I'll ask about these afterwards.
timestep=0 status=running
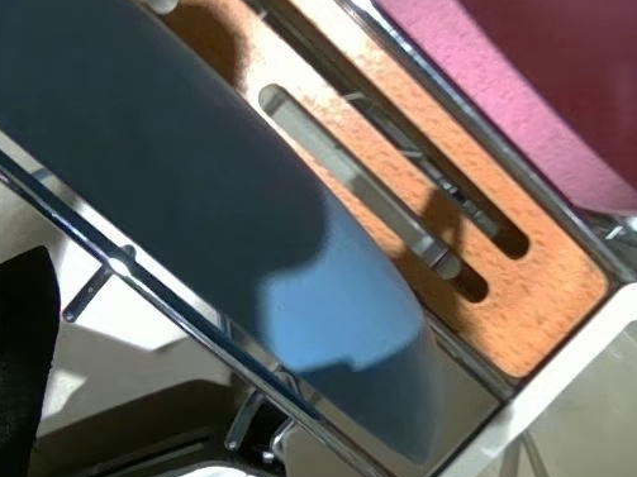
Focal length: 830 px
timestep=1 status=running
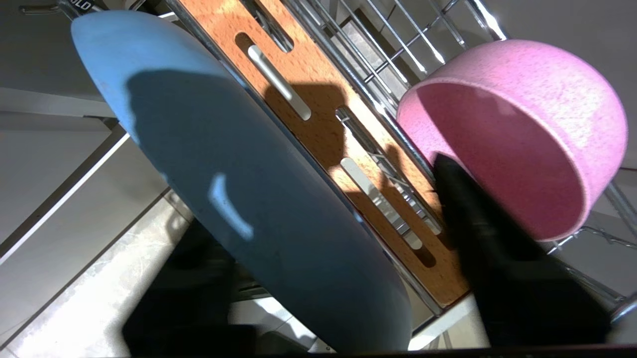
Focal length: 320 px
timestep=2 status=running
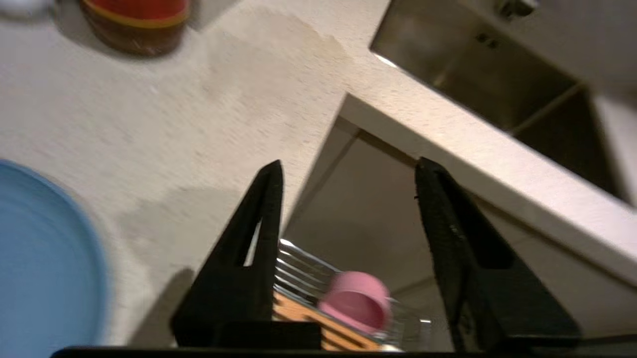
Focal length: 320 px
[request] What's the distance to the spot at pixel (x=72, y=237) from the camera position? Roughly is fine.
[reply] 207 mm
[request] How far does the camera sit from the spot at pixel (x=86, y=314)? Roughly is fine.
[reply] 188 mm
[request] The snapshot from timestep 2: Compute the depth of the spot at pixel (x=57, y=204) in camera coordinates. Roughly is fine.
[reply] 212 mm
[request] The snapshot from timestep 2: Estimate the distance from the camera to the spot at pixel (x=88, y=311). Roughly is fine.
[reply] 189 mm
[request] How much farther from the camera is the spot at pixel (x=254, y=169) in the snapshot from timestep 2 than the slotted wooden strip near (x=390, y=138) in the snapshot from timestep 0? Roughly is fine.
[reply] 64 mm
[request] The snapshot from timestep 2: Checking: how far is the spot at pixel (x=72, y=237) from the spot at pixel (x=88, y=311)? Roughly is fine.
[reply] 50 mm
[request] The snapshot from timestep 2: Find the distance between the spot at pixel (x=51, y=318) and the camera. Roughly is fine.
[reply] 183 mm
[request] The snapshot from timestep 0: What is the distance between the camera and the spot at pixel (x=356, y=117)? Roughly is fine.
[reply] 223 mm
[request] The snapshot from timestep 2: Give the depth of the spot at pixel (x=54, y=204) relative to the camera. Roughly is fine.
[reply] 211 mm
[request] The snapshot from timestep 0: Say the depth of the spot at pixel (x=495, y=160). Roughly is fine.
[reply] 225 mm
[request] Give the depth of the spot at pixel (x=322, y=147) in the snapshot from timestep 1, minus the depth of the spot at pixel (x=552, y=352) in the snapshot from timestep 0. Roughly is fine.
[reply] -63 mm
